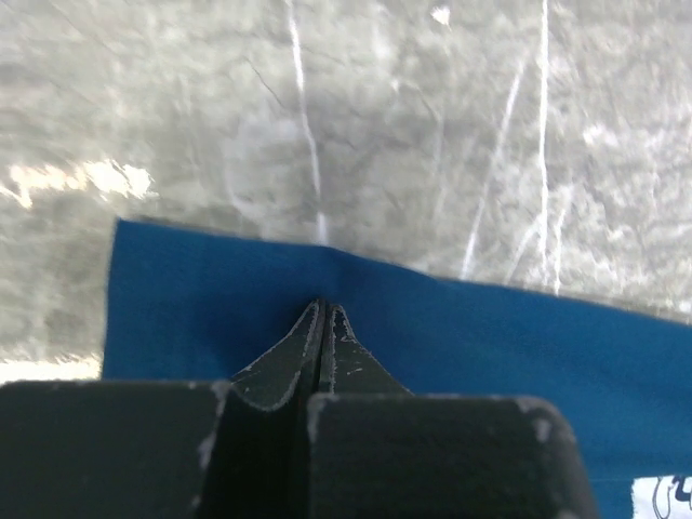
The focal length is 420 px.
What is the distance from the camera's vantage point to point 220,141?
0.440ft

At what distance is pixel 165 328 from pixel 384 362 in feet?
0.27

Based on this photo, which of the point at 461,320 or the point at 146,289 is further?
the point at 461,320

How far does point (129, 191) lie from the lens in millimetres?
128

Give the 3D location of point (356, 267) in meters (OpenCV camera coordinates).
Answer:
(0.004, 0.002, 0.156)

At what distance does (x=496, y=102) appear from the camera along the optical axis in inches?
6.39

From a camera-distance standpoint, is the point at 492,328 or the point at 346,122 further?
the point at 492,328

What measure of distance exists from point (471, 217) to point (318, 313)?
0.252 ft

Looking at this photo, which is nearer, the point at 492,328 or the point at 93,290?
the point at 93,290

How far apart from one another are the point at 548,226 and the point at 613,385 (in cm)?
9.1

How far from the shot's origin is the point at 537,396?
7.61 inches

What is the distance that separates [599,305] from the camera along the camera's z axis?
0.20 meters

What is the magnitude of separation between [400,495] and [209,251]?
121 millimetres

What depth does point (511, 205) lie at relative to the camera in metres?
0.17

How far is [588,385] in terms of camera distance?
7.93 inches

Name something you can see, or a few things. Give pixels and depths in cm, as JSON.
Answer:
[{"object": "blue cloth", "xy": [487, 325], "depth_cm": 17.9}]

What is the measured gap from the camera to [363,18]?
14.1 centimetres

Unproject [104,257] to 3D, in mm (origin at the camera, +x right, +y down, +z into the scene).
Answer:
(-74, -1, 130)
